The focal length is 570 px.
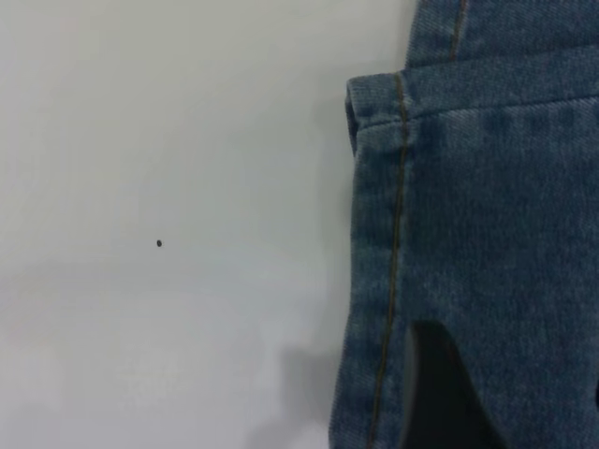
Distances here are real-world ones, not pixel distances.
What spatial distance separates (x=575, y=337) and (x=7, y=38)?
237 mm

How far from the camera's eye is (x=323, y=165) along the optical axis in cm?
19.8

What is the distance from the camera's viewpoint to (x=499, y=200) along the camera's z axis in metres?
0.17

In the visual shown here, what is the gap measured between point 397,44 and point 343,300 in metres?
0.09

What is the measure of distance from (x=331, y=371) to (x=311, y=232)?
4.7cm

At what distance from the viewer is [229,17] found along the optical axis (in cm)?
21.3

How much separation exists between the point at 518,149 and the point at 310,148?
6.8 centimetres

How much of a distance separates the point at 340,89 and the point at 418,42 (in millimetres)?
30

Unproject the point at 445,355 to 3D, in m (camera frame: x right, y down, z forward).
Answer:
(0.026, 0.023, 0.107)

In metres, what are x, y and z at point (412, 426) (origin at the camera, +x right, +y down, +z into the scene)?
(0.016, 0.029, 0.086)

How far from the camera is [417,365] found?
106 mm

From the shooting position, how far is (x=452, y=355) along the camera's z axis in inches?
4.26

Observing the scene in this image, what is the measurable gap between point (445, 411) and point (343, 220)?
10.9cm

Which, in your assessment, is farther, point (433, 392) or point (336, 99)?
point (336, 99)

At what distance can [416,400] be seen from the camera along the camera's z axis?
0.307 ft

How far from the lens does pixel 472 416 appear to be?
0.09m

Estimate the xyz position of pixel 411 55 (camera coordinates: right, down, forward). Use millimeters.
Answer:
(35, -58, 192)

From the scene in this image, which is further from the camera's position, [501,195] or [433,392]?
[501,195]

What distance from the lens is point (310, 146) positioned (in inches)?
7.86

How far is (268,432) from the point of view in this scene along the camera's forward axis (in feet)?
0.63
